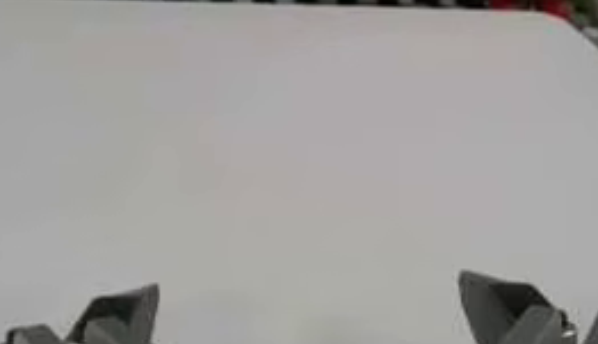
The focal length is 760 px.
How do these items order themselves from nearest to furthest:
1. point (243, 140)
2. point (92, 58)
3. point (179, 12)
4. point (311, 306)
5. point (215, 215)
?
point (311, 306)
point (215, 215)
point (243, 140)
point (92, 58)
point (179, 12)

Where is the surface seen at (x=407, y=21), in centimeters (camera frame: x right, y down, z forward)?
(9.0, -12.6, 62.8)

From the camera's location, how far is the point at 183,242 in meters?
0.367

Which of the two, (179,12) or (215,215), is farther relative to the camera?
(179,12)

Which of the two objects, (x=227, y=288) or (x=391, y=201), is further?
(x=391, y=201)

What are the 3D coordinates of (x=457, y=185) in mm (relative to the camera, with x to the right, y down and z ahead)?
(90, 7, 430)

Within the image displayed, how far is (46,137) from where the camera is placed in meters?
0.433

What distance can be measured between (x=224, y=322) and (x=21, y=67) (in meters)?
0.271

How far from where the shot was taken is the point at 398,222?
396mm

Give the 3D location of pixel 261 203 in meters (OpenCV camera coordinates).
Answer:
(-0.020, 0.016, 0.399)

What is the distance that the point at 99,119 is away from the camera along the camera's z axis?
0.455 meters

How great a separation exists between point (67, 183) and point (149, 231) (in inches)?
2.37

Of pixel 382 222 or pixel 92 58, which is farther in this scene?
pixel 92 58

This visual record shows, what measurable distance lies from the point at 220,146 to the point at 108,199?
7.7 cm

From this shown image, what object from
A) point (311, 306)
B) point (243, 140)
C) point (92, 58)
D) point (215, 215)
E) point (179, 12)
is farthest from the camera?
point (179, 12)

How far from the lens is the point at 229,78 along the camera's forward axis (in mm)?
513

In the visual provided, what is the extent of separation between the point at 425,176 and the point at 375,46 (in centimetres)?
17.5

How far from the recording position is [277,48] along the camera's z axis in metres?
0.558

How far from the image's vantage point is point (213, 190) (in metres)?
0.405

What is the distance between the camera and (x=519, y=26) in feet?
2.092

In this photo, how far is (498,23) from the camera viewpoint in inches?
25.18

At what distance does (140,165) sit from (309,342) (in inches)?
6.09

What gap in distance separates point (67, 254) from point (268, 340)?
0.106m
